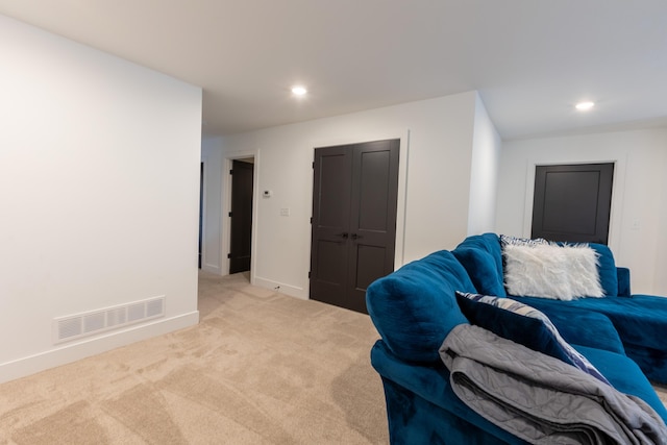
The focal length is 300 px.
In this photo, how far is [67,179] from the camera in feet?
6.83

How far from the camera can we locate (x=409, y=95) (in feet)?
9.30

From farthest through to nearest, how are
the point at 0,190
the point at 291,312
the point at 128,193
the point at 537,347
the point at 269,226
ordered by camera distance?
the point at 269,226, the point at 291,312, the point at 128,193, the point at 0,190, the point at 537,347

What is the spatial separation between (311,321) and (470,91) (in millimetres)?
2669

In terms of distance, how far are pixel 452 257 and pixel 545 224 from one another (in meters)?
3.58

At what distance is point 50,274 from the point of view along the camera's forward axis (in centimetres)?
204

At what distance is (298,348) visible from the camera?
2436mm

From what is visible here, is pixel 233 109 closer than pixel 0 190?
No

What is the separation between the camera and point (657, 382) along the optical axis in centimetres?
204

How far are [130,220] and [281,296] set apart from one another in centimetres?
203

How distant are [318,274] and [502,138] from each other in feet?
11.0

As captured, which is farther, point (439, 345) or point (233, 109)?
point (233, 109)

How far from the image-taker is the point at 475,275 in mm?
1769

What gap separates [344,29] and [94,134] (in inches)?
77.0

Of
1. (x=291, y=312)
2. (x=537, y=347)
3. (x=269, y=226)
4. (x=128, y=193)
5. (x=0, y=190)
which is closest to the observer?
(x=537, y=347)

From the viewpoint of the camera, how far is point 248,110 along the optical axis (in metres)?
3.43

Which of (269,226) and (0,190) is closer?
(0,190)

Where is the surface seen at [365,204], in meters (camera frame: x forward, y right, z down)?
(3.33, 0.36, -0.20)

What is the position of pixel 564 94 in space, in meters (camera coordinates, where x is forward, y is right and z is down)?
(2.70, 2.11, -1.17)

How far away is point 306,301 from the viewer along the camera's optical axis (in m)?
3.71

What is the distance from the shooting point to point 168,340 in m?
2.52

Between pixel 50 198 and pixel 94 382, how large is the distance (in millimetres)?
1261

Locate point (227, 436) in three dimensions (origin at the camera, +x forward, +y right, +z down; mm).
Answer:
(1497, -536, 1082)
